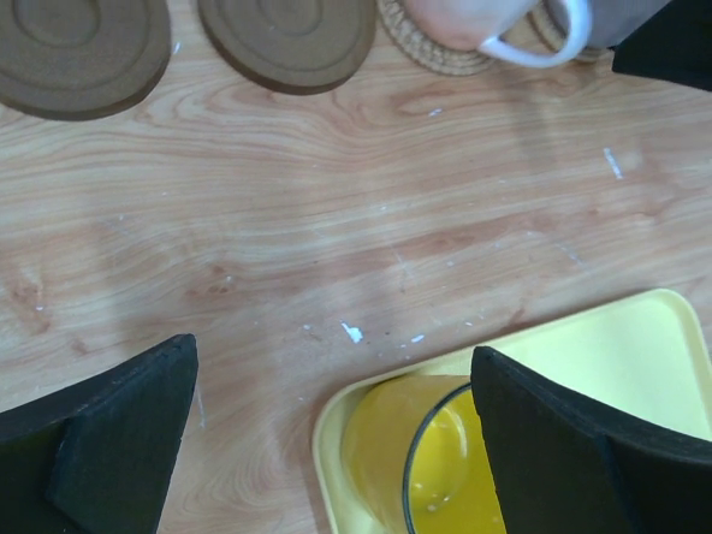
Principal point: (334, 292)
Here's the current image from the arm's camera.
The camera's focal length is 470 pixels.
Using the camera axes x right, y down, z forward, what are the x, y, z coordinates of the yellow cup in centimetres?

(2.5, 6.6, 19.0)

